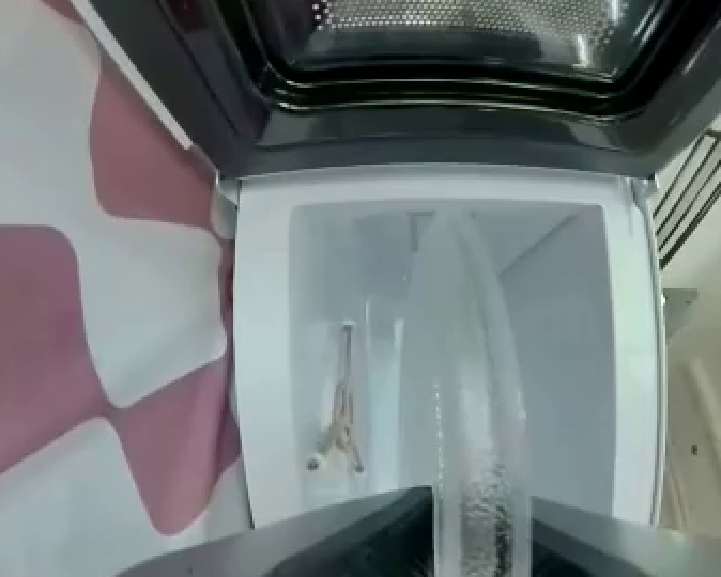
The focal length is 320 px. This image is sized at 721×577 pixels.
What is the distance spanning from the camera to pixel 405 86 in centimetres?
12.4

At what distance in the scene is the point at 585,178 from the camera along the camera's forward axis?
0.483ft

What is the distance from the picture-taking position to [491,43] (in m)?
0.110

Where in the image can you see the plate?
(473,353)

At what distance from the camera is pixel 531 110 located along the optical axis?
0.115m

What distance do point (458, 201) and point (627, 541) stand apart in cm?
16.1

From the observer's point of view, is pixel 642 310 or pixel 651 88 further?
pixel 642 310

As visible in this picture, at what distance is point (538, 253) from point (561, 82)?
13.1cm

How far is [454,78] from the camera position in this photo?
0.120m

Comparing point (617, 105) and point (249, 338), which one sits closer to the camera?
point (617, 105)

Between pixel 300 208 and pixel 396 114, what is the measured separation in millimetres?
73

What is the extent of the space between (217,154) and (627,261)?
0.216 metres

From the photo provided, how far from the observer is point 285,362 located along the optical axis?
0.550 ft

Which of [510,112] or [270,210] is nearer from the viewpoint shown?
[510,112]

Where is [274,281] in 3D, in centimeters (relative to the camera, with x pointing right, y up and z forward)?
(-4.5, 0.4, 17.4)

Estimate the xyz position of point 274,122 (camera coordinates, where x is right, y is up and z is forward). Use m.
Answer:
(-0.038, 0.069, 0.135)

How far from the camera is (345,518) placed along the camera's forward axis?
0.081 meters

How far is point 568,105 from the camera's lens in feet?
0.367
